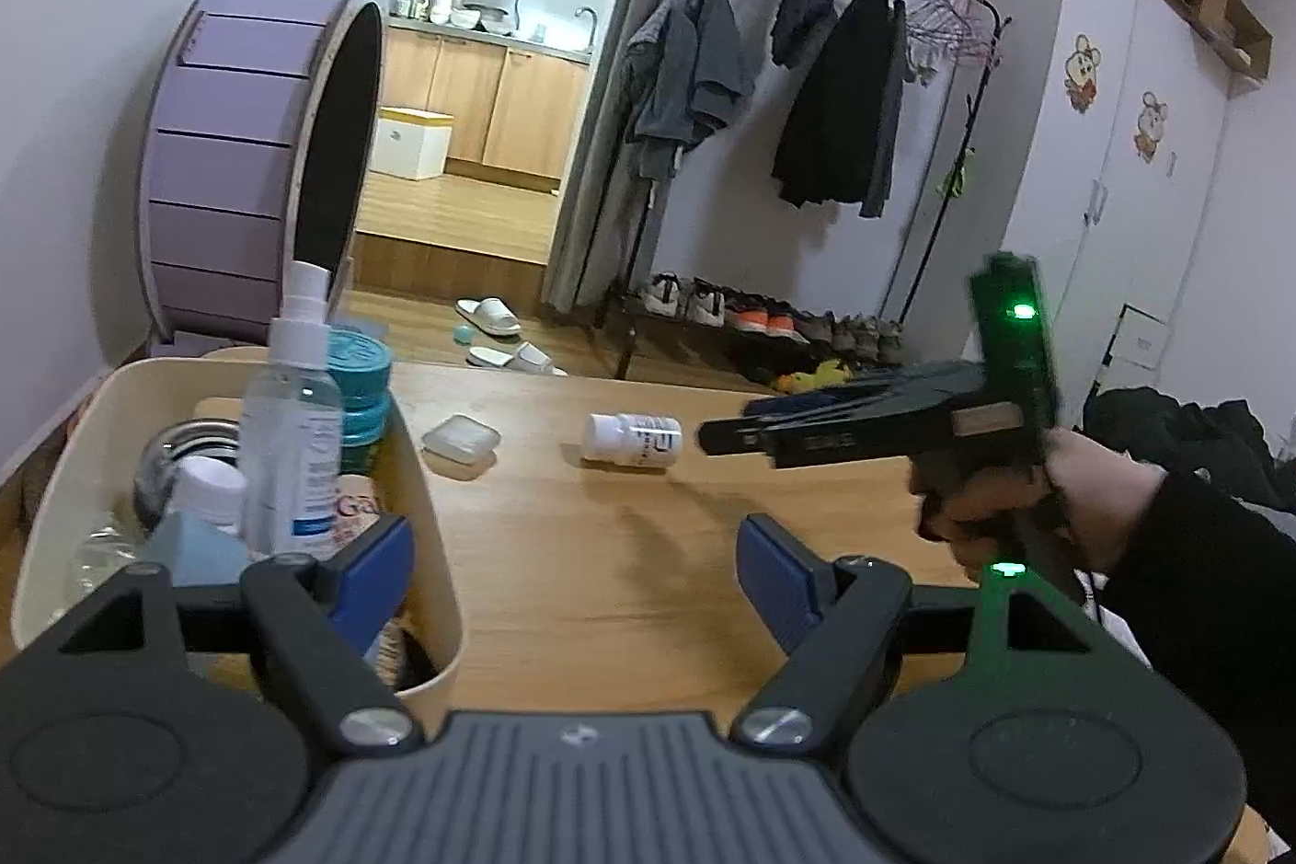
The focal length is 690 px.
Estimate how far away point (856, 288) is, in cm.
228.3
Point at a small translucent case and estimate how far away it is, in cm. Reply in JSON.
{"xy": [462, 443], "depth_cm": 40.1}
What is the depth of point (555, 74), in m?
3.297
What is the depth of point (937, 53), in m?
1.776
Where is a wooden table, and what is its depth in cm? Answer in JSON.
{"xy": [632, 577], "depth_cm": 33.8}
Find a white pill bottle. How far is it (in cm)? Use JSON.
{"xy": [634, 441], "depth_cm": 42.4}
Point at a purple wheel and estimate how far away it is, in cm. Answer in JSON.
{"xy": [255, 163], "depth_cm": 93.5}
